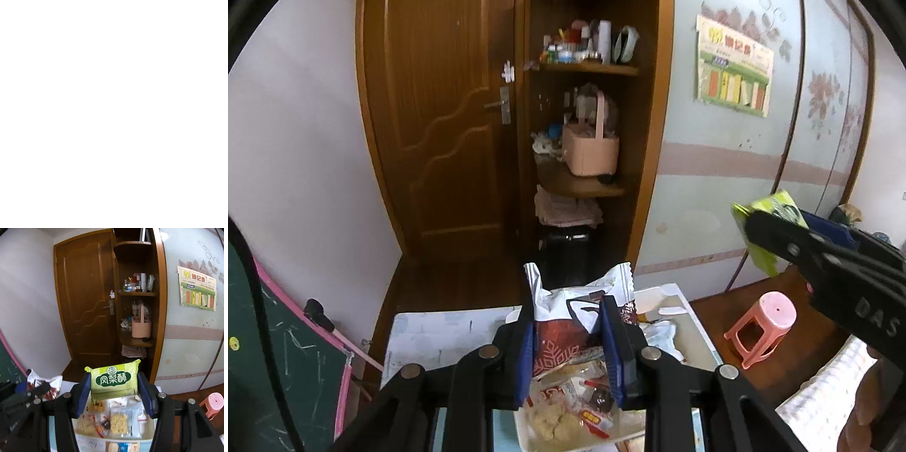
the spot at (61,343) to the wooden door located at (86,296) dist (centimeters): 78.8
measured depth of the green pineapple cake packet located at (114,380) (centimeters): 10.6
depth of the wooden door located at (86,296) (centimeters): 130.2
